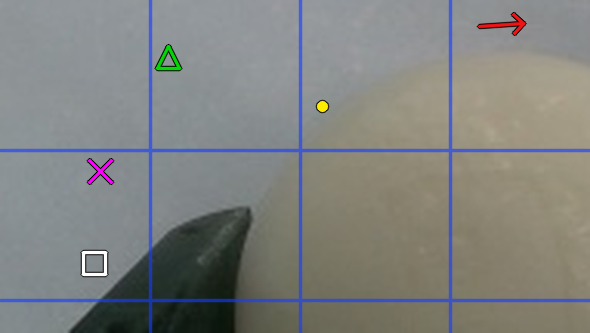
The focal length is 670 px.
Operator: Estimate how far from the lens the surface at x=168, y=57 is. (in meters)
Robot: 0.120
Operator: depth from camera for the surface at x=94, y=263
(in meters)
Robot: 0.118
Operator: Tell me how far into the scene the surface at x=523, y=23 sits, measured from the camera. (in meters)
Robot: 0.106
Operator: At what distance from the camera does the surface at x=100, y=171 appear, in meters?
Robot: 0.120
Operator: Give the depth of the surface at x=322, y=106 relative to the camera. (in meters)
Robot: 0.112
